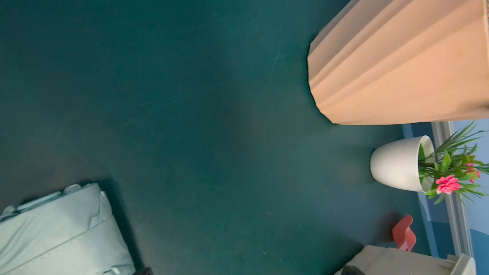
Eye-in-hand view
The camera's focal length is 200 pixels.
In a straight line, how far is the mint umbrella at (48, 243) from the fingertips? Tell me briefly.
Around 12.8 cm to the mint umbrella at (48, 243).

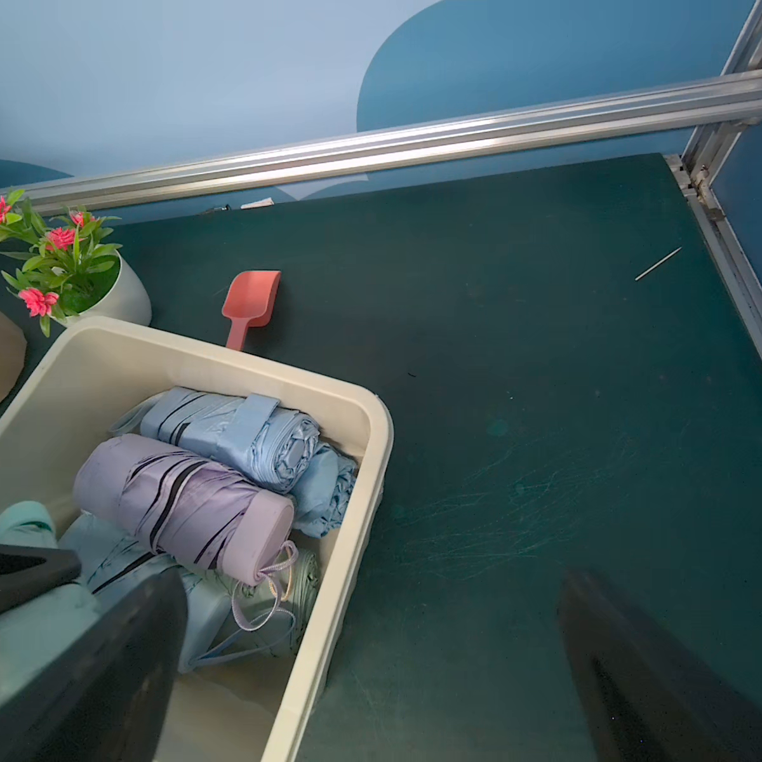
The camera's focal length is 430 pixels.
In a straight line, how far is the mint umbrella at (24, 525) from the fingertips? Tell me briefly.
Around 25.2 cm to the mint umbrella at (24, 525).

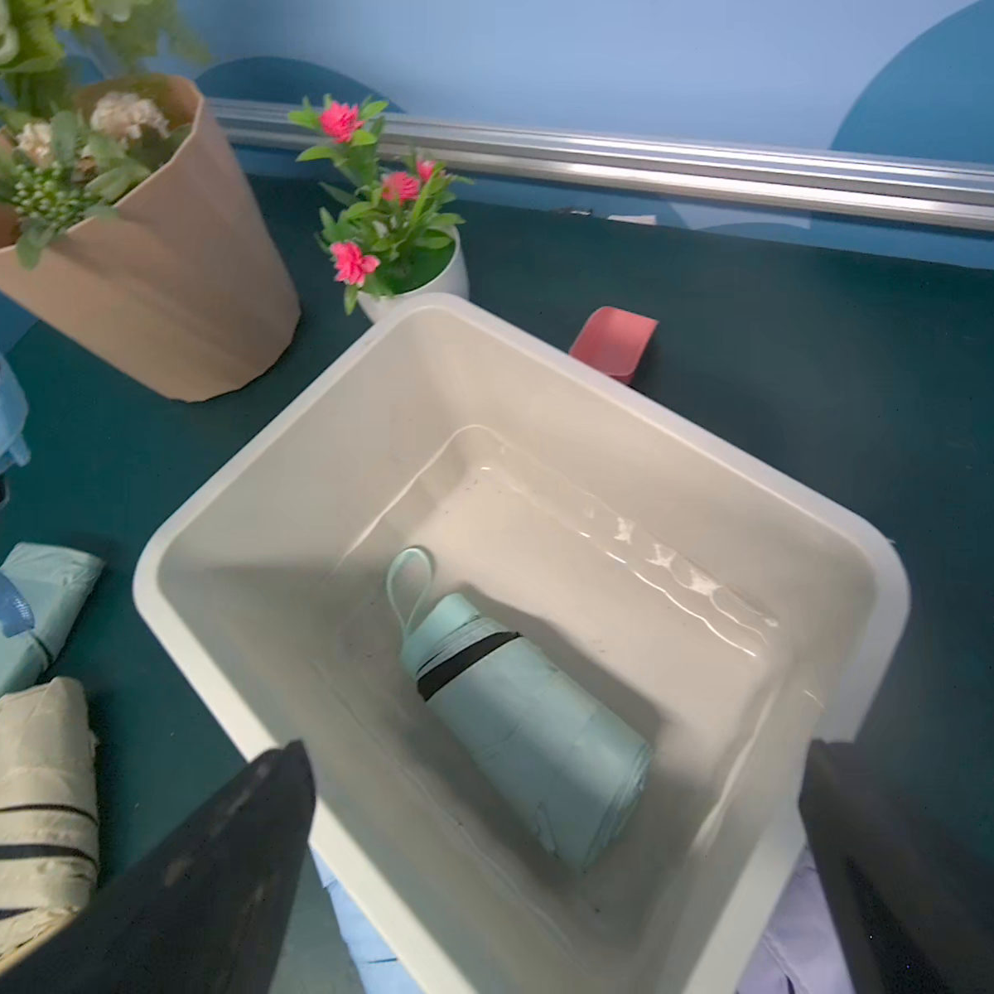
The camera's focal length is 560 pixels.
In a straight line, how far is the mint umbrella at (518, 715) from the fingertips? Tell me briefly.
Around 23.7 cm to the mint umbrella at (518, 715).

